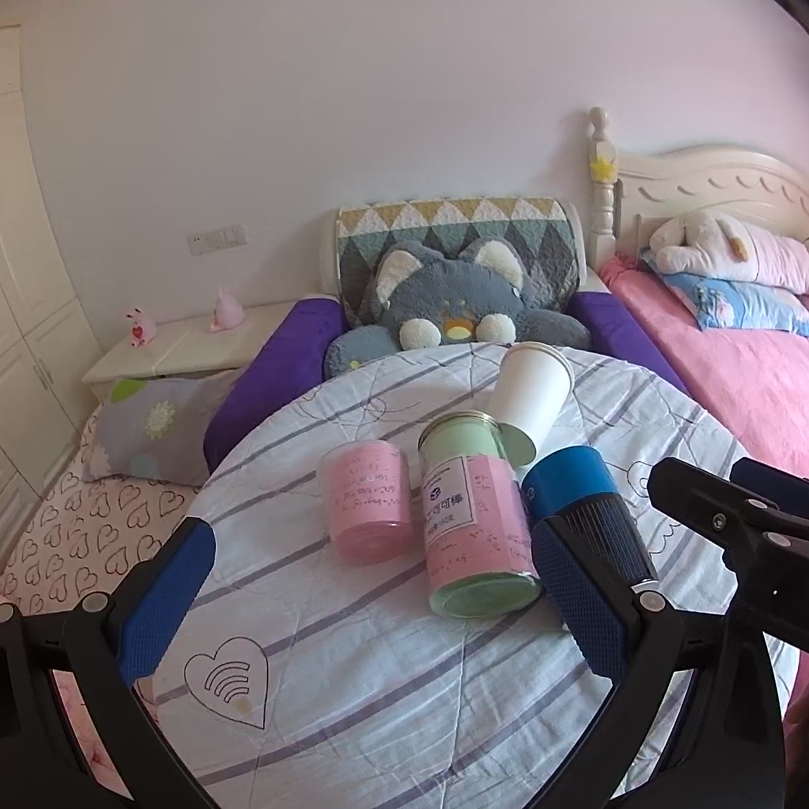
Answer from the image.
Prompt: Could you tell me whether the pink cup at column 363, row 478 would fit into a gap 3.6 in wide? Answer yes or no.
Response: Yes

